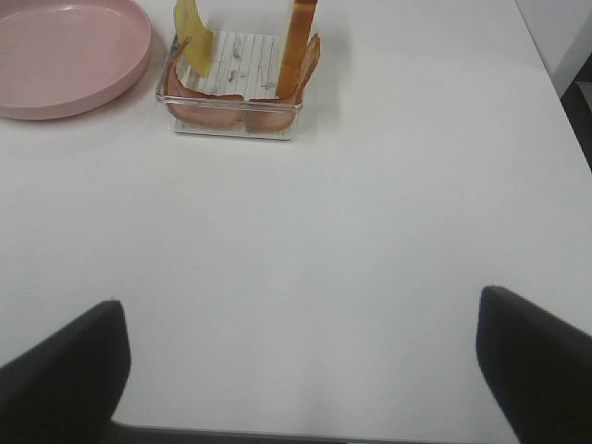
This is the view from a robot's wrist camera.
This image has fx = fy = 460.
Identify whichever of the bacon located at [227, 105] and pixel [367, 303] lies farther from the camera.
the bacon located at [227, 105]
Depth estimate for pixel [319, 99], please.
roughly 48.9 centimeters
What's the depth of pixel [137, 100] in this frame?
roughly 47.1 centimeters
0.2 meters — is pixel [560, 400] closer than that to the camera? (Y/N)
Y
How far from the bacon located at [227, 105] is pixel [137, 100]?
roughly 11.1 centimeters
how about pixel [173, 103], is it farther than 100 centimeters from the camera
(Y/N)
N
